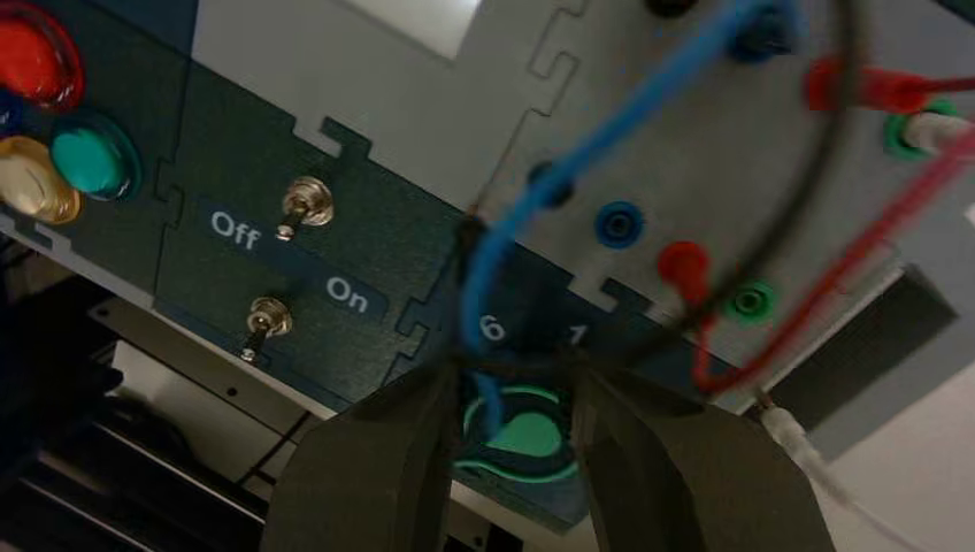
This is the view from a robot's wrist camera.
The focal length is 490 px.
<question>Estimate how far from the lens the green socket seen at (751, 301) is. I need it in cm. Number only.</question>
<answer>14.6</answer>
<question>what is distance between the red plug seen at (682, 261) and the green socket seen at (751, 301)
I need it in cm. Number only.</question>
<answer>2.6</answer>
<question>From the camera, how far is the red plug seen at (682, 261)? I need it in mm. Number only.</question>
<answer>142</answer>
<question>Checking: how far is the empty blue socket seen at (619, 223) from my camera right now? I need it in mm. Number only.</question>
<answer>144</answer>
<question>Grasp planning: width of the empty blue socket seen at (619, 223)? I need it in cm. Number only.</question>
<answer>1.4</answer>
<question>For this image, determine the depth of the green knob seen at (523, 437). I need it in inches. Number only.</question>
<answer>6.3</answer>
